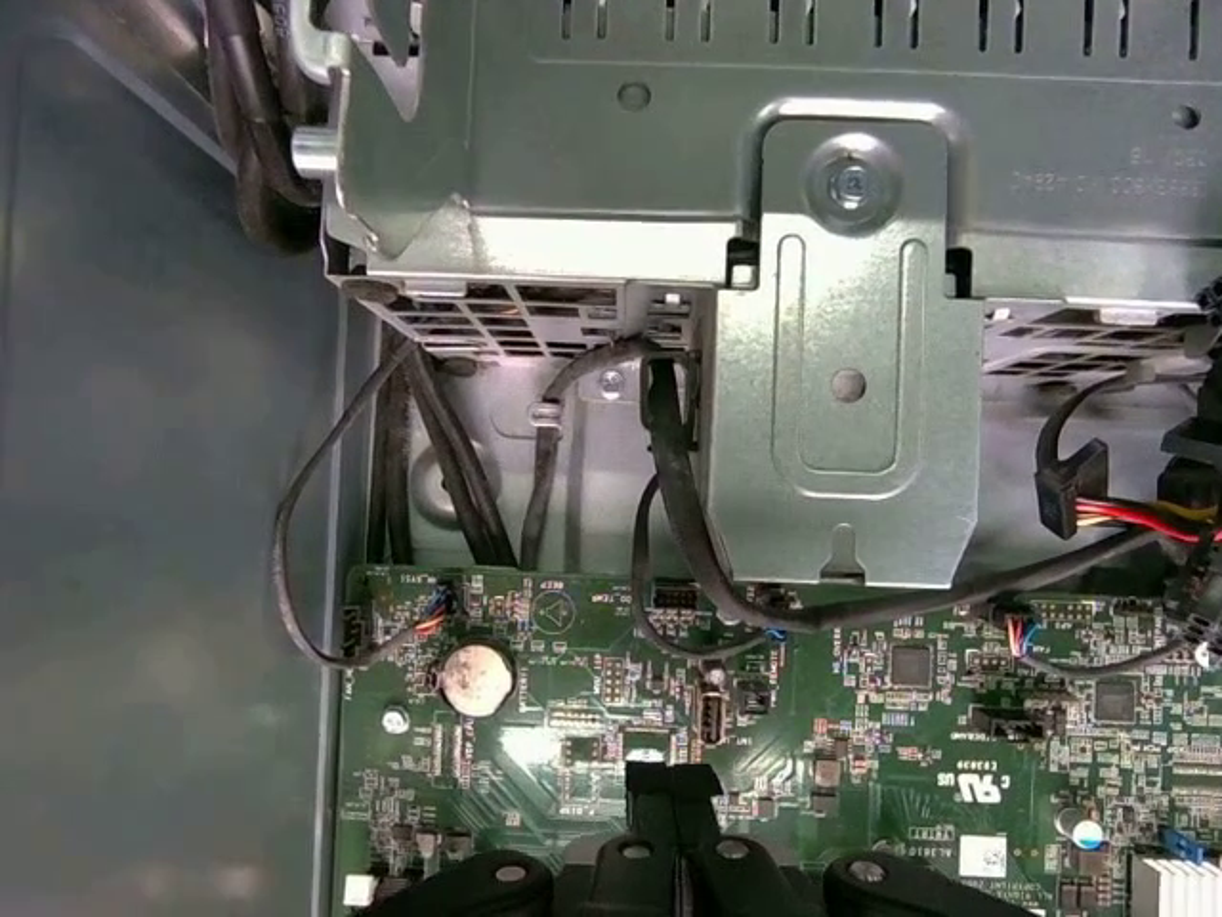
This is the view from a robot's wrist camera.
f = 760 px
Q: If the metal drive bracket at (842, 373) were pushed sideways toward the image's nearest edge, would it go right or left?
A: Right
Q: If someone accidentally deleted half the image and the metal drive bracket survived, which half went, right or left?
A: Left
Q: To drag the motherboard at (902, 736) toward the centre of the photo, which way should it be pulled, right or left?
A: Left
